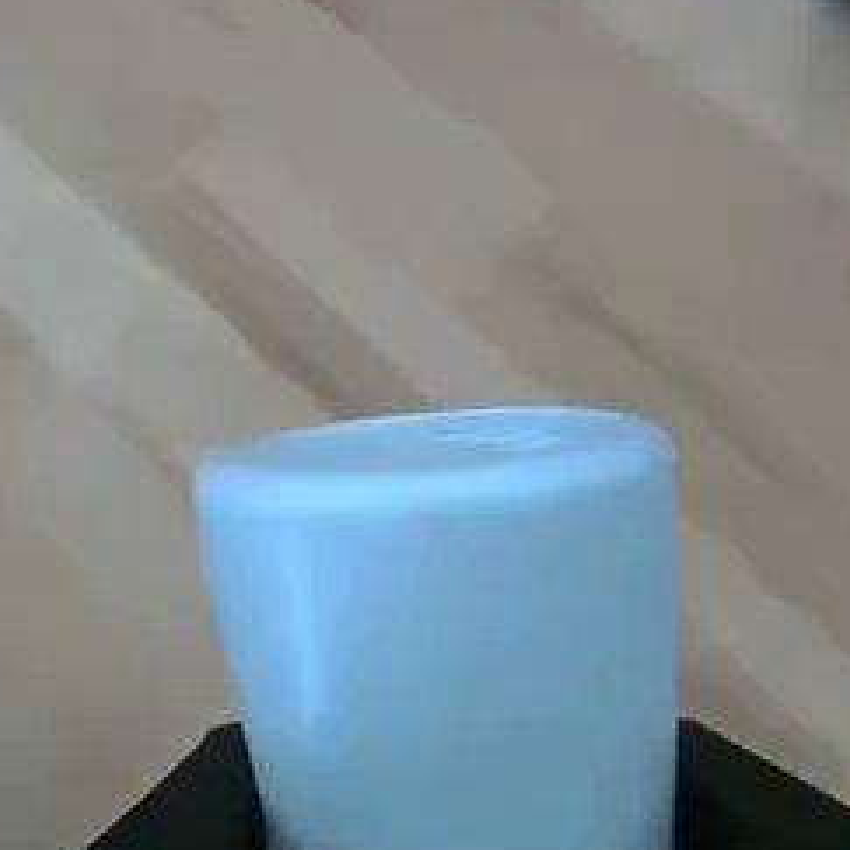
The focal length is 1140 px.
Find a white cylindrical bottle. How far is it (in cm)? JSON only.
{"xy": [442, 575], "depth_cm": 8.2}
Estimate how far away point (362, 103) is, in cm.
34.6
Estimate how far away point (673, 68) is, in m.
0.322
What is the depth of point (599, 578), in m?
0.084
